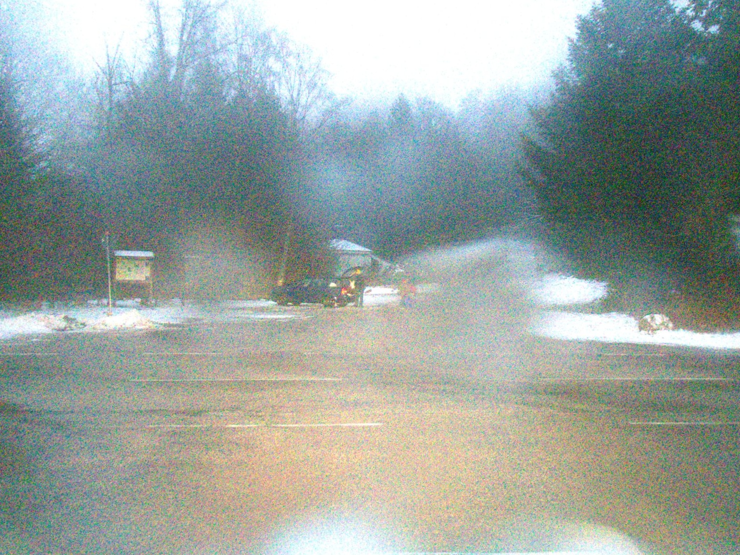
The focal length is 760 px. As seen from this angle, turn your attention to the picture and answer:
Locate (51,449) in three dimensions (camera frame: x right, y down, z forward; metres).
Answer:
(-2.75, 1.42, 6.71)

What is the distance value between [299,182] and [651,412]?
112 feet

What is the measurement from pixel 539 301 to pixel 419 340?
25.5 m

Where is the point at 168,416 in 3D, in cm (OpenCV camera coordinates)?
(-214, 141, 823)

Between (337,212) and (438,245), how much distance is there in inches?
1093

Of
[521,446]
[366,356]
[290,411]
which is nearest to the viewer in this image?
[521,446]

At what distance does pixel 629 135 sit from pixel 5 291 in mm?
25766

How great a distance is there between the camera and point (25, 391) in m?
9.92

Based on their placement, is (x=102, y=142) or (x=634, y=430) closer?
(x=634, y=430)

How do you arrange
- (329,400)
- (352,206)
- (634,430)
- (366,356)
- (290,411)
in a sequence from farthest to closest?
1. (352,206)
2. (366,356)
3. (329,400)
4. (290,411)
5. (634,430)

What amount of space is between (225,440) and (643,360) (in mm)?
9028

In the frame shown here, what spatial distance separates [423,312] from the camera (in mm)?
33185

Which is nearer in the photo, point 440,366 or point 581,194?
point 440,366

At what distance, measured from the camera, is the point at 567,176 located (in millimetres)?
37369

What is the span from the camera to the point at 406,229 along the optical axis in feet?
225

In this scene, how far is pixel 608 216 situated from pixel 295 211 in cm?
1467

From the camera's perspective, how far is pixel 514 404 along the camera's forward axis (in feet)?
29.5

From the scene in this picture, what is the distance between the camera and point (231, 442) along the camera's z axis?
7133 millimetres

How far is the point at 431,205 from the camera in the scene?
6743 cm

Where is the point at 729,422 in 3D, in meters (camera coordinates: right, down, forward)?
(3.85, 1.48, 8.03)

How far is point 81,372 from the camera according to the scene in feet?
38.1

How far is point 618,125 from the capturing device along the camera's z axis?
34.0 metres

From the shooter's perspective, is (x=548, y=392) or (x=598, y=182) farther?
(x=598, y=182)
